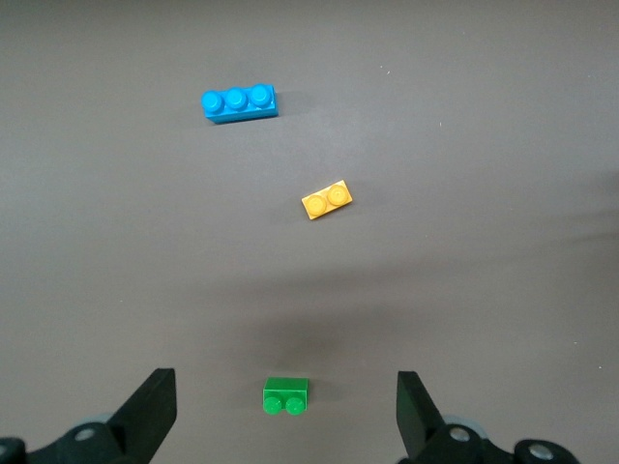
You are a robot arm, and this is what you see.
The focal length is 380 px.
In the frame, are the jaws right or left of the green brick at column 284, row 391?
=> right
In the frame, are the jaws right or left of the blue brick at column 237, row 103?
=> right
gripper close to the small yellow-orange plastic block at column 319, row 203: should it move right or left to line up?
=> right
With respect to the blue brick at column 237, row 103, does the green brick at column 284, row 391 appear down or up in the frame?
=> down
